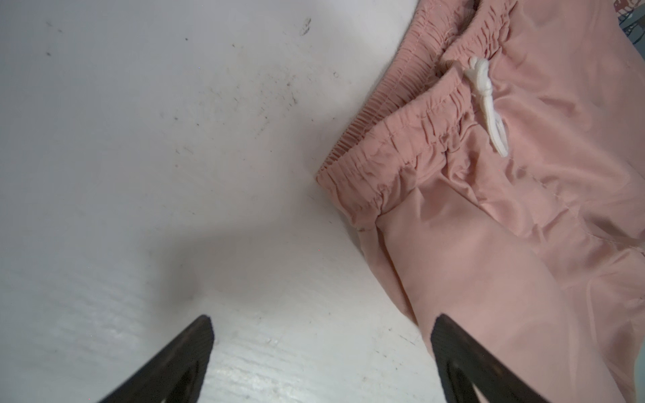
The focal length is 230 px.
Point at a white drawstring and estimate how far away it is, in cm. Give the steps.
Position in the image: (475, 73)
Endpoints: (474, 57), (496, 150)
Size in pixels = sqrt((496 - 474)^2 + (150 - 57)^2) = 96 px
Actual size ≈ 6.6 cm
Depth = focal length * actual size / size in pixels = 230 * 6.6 / 96 = 15.8 cm
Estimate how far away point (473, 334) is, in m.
0.130
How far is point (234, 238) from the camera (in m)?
0.118
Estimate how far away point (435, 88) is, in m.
0.149
